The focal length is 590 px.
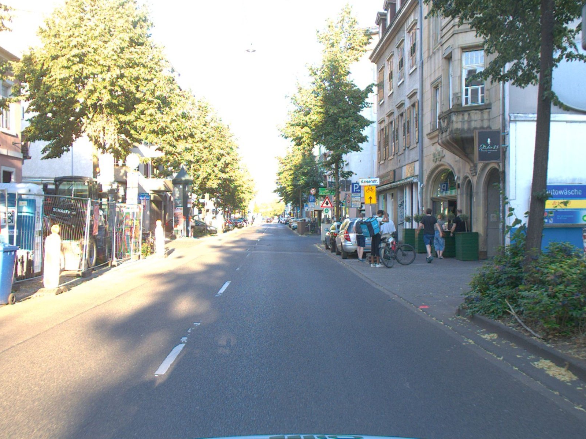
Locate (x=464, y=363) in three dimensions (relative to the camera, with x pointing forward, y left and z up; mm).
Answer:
(6458, -1864, -1486)

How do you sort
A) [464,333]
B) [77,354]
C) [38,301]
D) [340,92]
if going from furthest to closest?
[340,92]
[38,301]
[464,333]
[77,354]

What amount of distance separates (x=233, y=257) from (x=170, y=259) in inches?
97.5

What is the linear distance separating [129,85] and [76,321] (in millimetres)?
15320

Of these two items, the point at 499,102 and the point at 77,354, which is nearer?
the point at 77,354

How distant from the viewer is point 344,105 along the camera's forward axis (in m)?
33.3

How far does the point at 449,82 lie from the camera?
73.1 ft

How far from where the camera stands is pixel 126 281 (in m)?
15.0

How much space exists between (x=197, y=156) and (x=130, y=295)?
38.3 m

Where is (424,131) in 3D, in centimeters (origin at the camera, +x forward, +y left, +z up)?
(2863, -635, 407)

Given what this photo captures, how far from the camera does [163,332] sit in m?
8.00

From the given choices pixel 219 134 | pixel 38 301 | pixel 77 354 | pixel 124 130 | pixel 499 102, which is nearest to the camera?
pixel 77 354

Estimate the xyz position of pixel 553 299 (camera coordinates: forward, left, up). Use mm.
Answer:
(7011, -3067, -895)

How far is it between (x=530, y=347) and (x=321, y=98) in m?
27.0

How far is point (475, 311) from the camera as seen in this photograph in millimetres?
8853

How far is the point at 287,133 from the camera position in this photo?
32.9 m

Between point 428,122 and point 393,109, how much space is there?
25.8 ft

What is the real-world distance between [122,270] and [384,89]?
25043 mm

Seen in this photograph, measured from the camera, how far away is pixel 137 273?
17.4 metres

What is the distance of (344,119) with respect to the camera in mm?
33361

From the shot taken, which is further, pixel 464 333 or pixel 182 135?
pixel 182 135

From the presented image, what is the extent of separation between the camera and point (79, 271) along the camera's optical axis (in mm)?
15826

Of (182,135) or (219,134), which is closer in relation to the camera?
(182,135)
